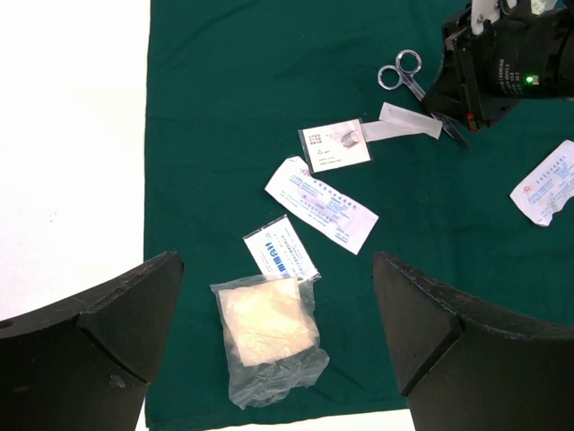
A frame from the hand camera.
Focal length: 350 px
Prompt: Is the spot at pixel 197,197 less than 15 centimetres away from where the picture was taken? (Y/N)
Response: N

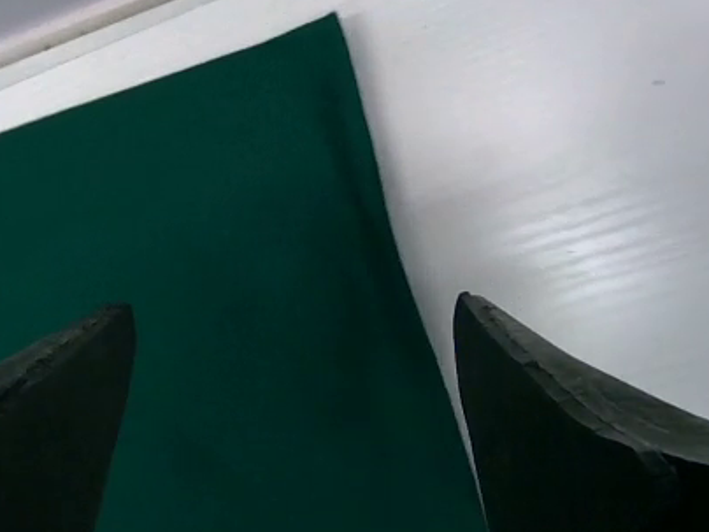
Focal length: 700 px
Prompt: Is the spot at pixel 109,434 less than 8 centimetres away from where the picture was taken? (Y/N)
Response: N

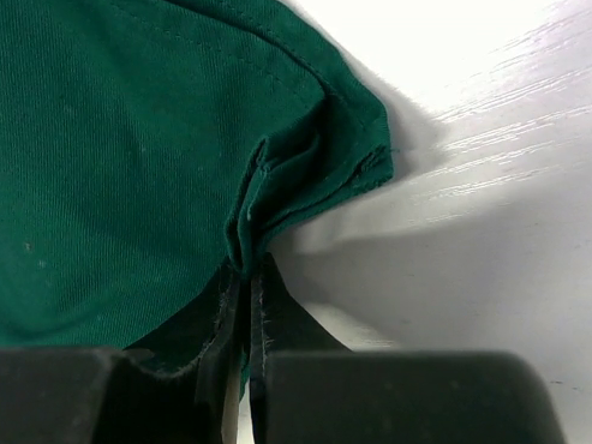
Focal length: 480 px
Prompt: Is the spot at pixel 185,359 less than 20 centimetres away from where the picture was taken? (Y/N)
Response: Y

